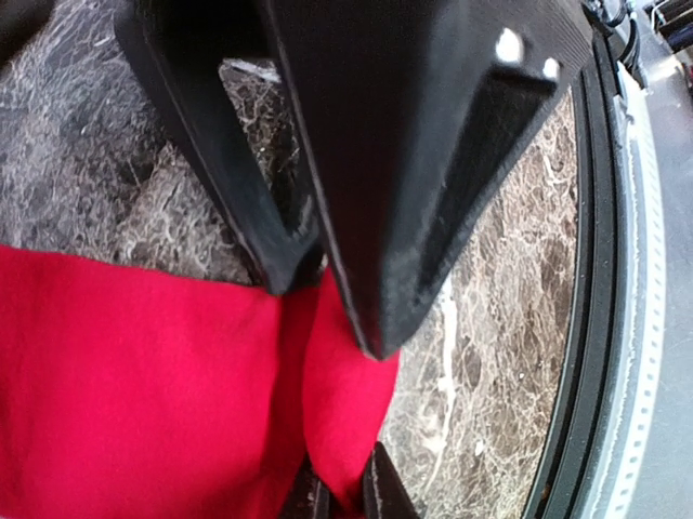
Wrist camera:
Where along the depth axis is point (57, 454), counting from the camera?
68mm

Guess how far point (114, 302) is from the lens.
83mm

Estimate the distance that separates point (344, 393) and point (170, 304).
49mm

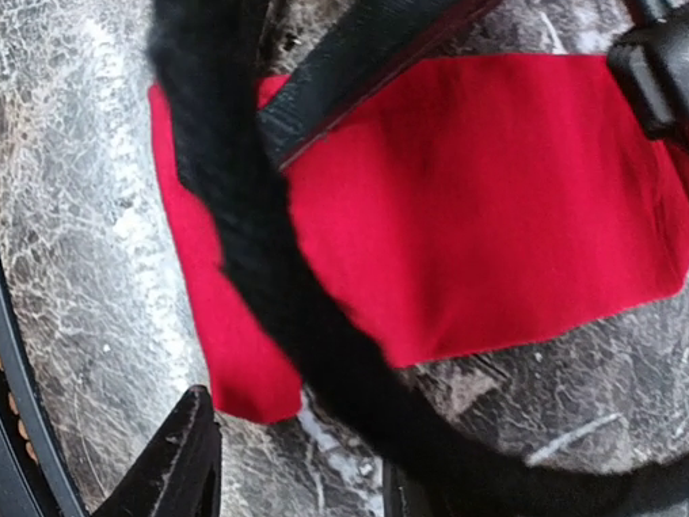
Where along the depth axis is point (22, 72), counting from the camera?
106mm

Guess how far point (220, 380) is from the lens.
113mm

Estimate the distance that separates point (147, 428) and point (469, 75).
134mm

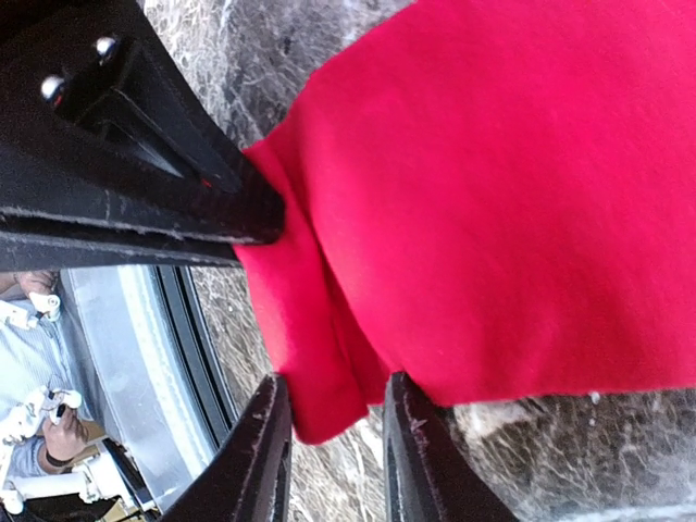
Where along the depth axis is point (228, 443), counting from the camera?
55mm

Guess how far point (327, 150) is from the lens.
82mm

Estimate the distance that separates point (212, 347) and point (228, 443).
116mm

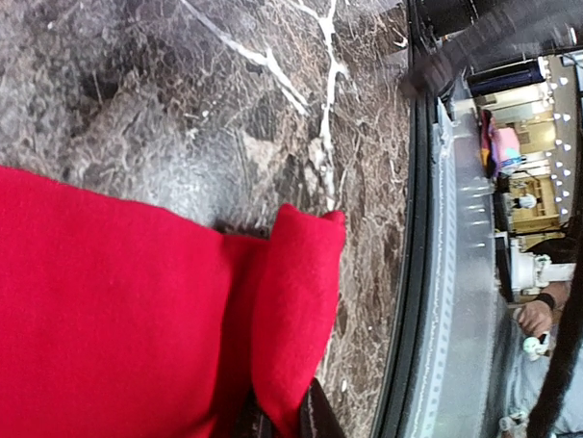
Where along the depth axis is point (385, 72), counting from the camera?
223mm

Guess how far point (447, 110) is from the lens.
376mm

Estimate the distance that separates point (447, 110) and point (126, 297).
420mm

